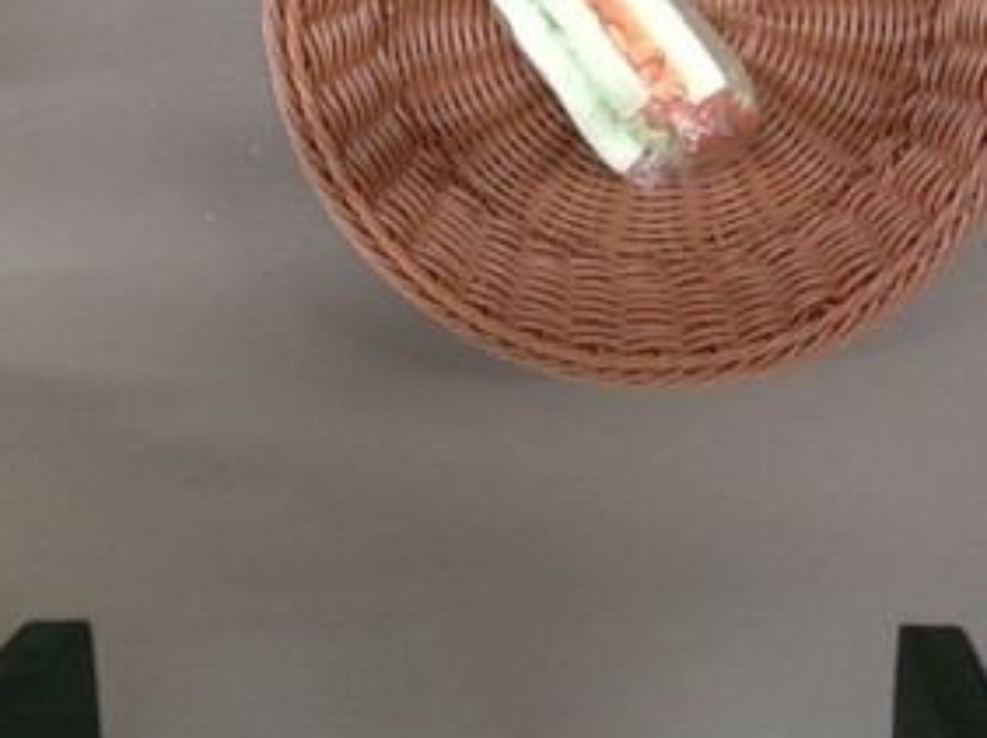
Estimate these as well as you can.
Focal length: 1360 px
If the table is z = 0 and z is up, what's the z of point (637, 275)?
~0.022 m

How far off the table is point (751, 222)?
~0.018 m

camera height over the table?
~0.559 m

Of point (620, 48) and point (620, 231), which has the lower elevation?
point (620, 231)

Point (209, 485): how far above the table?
~0.000 m

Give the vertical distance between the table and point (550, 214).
~0.015 m

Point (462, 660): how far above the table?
~0.000 m

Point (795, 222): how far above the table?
~0.020 m

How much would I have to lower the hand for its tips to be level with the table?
~0.416 m

